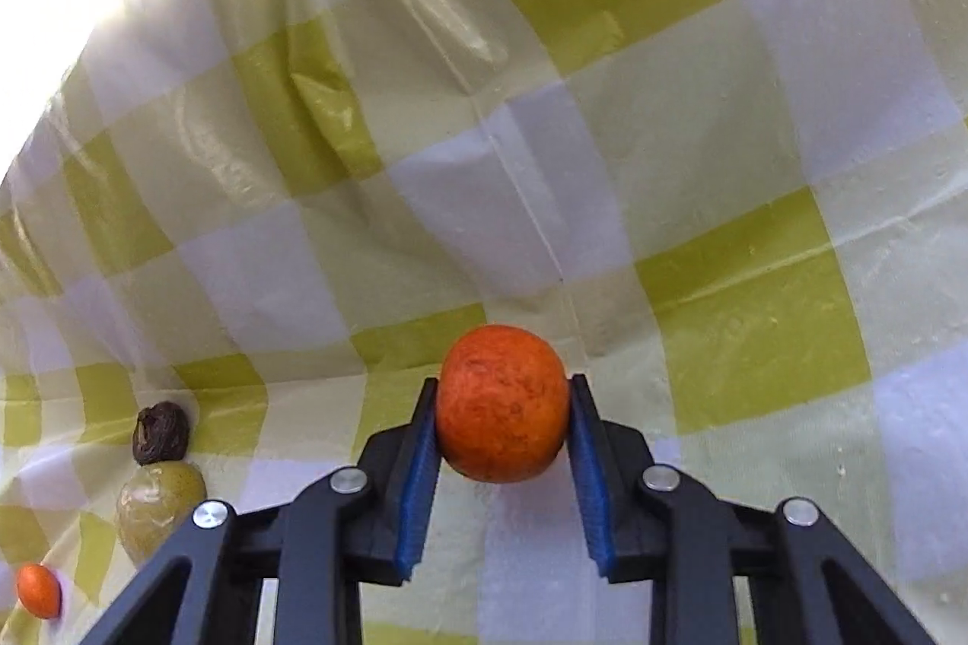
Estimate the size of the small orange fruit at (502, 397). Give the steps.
Real size ~ 3.6 cm
Edge pixels: (500, 482), (505, 326)
Size in the image = sqrt((505 - 500)**2 + (482 - 326)**2) = 156 px
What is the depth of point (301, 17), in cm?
10.7
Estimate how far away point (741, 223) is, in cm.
11.3
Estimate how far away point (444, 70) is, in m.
0.118
